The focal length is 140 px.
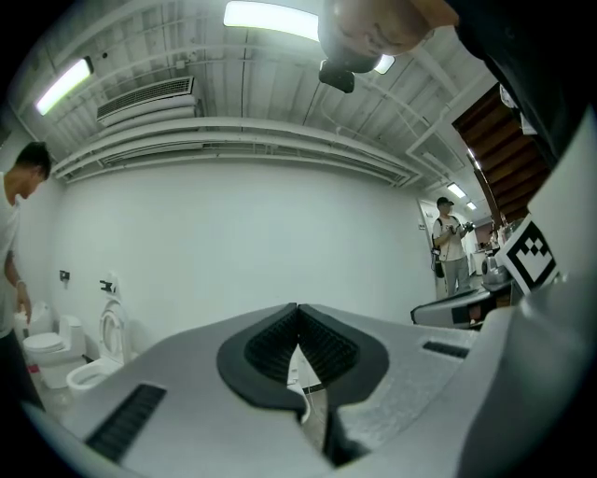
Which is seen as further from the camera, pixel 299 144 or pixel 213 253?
pixel 299 144

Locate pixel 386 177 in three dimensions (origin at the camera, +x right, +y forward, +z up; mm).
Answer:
(1519, 2043, 1040)

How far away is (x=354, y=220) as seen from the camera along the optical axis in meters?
1.702

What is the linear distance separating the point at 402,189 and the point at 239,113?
3.062 metres

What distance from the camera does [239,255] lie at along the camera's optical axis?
1198mm

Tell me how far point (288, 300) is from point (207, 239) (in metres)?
0.919

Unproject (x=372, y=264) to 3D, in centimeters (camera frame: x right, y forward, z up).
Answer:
(92.0, 157.8, -31.3)

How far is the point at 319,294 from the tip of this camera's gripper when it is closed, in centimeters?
129.0

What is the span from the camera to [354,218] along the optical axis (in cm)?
172.0

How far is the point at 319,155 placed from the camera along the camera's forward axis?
1.683 m

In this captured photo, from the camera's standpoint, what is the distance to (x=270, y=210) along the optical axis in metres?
1.420

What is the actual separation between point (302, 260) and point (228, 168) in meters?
1.344

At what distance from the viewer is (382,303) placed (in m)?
1.454

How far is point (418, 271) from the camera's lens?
1.827m

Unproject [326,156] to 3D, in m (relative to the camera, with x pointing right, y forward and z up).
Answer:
(0.403, 1.718, 1.117)

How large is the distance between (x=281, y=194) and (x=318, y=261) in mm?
834

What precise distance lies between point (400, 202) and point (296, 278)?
238.3 centimetres

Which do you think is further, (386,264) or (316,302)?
(386,264)

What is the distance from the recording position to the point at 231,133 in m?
1.145

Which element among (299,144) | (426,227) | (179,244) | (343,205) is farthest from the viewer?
(426,227)

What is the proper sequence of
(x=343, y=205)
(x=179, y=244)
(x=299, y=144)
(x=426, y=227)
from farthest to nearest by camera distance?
(x=426, y=227), (x=343, y=205), (x=299, y=144), (x=179, y=244)

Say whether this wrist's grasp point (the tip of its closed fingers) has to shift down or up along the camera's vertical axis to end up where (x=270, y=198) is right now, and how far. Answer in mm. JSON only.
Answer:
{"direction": "up", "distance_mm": 493}

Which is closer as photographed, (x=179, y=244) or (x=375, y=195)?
(x=179, y=244)

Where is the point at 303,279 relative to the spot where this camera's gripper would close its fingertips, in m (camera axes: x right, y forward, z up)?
(0.054, 1.184, -0.330)

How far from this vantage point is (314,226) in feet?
4.956

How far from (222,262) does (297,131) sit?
150.3 cm

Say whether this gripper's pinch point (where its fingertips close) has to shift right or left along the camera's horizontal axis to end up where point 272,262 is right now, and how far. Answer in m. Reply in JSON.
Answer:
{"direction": "left", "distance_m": 0.230}
